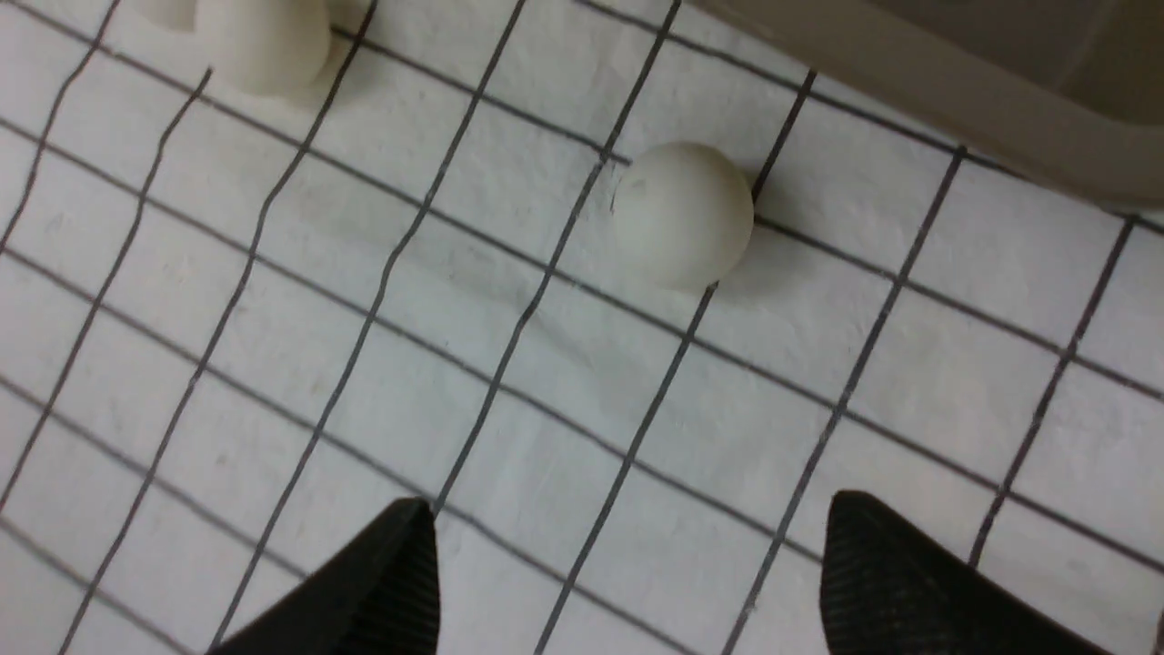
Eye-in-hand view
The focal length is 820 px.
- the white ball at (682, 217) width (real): 3.9 cm
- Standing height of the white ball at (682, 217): 3.4 cm
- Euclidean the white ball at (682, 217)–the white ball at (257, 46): 15.1 cm
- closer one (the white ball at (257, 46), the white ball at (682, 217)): the white ball at (682, 217)
